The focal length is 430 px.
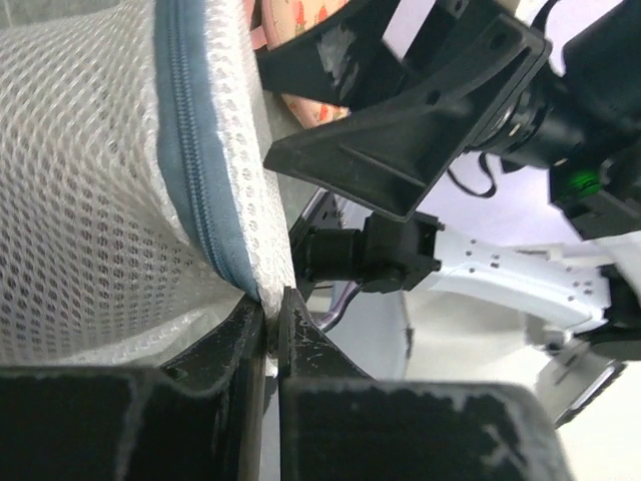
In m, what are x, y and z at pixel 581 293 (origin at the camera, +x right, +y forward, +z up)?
(0.276, 0.471, -0.056)

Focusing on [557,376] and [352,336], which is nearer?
[352,336]

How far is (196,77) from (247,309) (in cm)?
7.0

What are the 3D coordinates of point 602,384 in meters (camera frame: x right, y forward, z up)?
(0.459, 0.724, -0.235)

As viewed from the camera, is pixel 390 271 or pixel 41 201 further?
pixel 390 271

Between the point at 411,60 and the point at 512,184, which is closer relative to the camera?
the point at 411,60

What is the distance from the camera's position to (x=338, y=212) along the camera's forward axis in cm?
60.3

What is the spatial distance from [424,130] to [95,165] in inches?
5.84

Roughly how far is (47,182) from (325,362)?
0.10 meters

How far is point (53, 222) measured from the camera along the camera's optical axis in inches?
5.09

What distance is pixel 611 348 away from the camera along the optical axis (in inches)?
19.04

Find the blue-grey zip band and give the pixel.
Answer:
(192, 150)

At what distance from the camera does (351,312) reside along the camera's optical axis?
677 mm

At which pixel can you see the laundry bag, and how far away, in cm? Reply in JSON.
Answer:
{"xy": [22, 200], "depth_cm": 12.7}

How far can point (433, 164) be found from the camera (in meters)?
0.22

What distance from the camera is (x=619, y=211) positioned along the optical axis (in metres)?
0.29

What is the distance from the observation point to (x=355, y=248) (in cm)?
49.3

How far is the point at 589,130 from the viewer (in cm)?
27.5

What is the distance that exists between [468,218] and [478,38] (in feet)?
1.99
